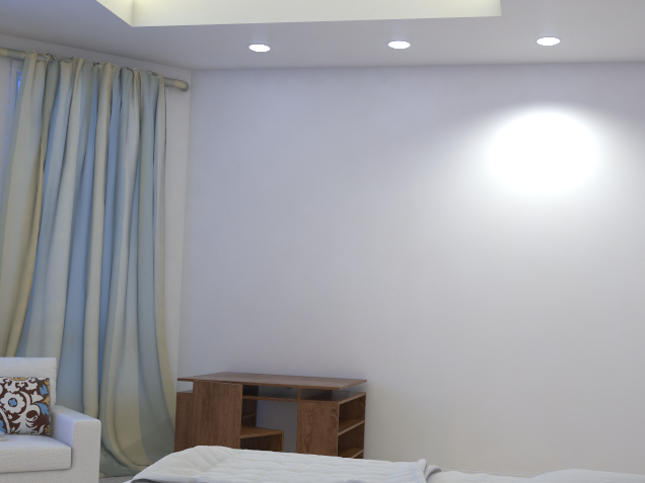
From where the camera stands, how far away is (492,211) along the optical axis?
17.3 feet

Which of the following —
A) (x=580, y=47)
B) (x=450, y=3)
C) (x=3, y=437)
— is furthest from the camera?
(x=580, y=47)

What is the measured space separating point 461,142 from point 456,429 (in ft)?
5.60

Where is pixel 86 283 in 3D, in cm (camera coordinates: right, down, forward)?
(-138, 25, 532)

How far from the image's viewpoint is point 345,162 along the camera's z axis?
18.1ft

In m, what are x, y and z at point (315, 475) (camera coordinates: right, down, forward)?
(-0.02, 0.59, 2.24)

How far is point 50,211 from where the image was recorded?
5265 mm

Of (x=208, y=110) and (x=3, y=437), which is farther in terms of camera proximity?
(x=208, y=110)

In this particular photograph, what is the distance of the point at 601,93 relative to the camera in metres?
5.20

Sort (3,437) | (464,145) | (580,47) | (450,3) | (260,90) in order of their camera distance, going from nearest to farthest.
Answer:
(3,437) < (450,3) < (580,47) < (464,145) < (260,90)

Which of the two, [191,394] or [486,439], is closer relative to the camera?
[191,394]

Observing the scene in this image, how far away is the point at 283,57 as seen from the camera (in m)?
5.44

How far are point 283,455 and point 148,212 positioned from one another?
3090 millimetres

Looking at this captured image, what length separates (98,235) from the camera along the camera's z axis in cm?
533

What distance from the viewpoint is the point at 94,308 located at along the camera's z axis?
529 centimetres

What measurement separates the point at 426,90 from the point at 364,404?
1922 millimetres

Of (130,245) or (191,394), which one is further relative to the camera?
(130,245)

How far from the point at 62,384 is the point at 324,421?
1636 millimetres

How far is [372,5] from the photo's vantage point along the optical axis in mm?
4703

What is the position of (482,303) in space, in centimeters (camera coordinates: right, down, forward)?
(94, 36, 524)

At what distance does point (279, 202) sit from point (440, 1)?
1632mm

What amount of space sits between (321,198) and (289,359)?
1009 millimetres

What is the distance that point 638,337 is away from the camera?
5013 mm
